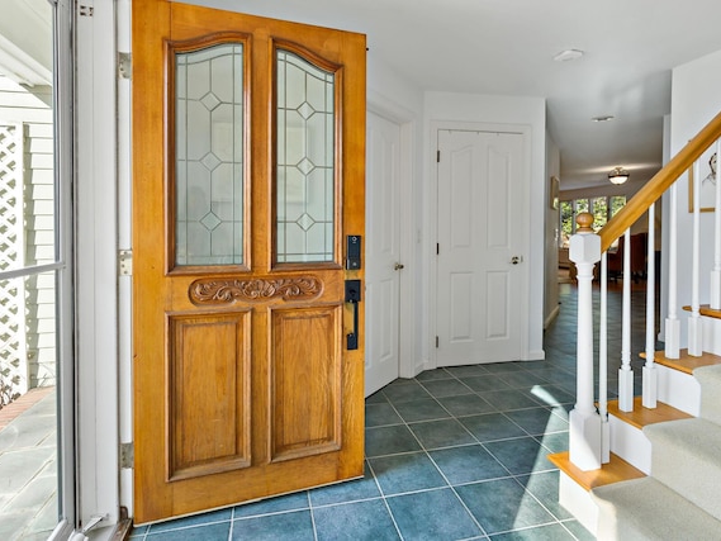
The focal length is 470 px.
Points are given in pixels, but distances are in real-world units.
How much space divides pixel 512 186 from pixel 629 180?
27.5 ft

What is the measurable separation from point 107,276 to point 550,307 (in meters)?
5.88

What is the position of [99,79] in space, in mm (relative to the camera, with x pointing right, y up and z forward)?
(-972, 714, 1801)

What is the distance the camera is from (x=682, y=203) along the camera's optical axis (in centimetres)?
368

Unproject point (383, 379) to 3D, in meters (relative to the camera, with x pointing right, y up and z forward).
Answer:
(0.18, -0.84, 3.65)

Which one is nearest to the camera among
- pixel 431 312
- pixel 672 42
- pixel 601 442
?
pixel 601 442

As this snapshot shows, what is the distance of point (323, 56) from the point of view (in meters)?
2.10

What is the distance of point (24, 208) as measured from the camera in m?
1.56

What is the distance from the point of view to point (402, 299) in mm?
3880

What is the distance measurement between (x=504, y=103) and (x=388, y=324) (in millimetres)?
2282

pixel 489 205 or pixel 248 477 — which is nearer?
pixel 248 477

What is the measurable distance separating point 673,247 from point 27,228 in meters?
2.45

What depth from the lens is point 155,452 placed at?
1935 millimetres

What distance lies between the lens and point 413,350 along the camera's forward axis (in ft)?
12.9

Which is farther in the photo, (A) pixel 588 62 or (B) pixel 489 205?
(B) pixel 489 205

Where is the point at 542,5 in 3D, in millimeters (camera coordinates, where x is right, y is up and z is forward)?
(1017, 1473, 2593)

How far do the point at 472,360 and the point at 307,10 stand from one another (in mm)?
3107

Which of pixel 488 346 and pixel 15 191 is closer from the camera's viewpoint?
pixel 15 191

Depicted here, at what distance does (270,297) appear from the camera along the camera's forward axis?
6.74 feet

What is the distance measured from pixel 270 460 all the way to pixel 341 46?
187cm

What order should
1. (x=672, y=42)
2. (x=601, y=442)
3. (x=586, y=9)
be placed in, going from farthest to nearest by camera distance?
(x=672, y=42) > (x=586, y=9) > (x=601, y=442)

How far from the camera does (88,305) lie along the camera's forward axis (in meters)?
1.83

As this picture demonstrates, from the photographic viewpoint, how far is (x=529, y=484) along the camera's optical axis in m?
2.20
